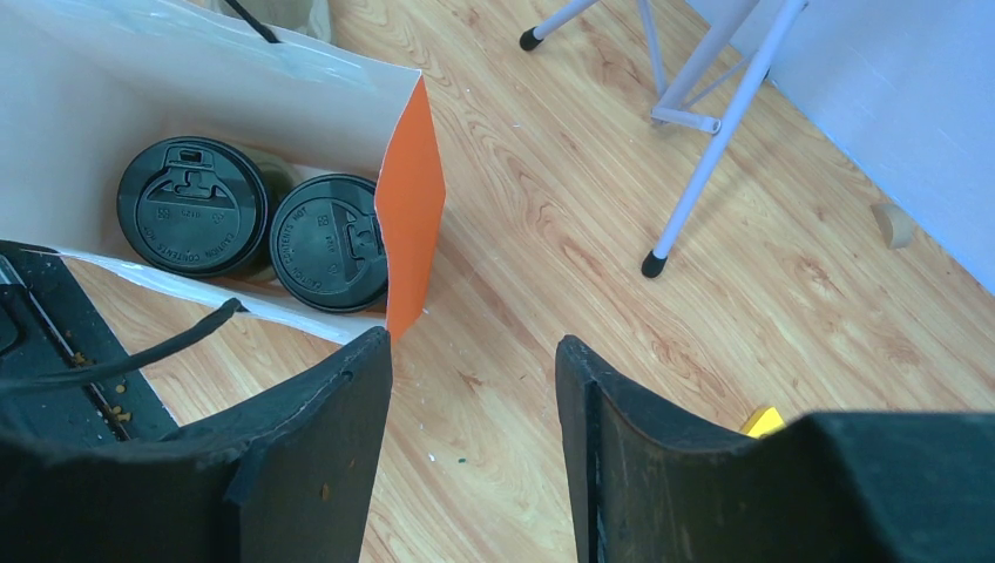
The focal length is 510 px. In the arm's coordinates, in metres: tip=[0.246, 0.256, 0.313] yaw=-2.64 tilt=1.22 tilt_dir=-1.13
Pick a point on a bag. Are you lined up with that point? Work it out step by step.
Bag: at (281, 88)
Where the gripper would land, going straight down: (433, 416)
Gap right in the image ≈ -0.100 m
Gap up in the image ≈ 0.163 m
Image right, in the arm's axes = (cos(yaw), sin(yaw)) = (cos(-2.64), sin(-2.64)) = (-0.877, -0.481)
Image up, in the arm's axes = (-sin(yaw), cos(yaw)) = (0.481, -0.877)
Move = gap right * image right + gap up * image up = -0.100 * (-0.877, -0.481) + 0.163 * (0.481, -0.877) = (0.166, -0.095) m
Goal = tip + move = (0.246, 0.256) + (0.166, -0.095) = (0.412, 0.161) m
Length of the move = sqrt(0.166^2 + (-0.095)^2) = 0.191 m
Lined up (within 0.02 m)? 0.191 >= 0.02, so no
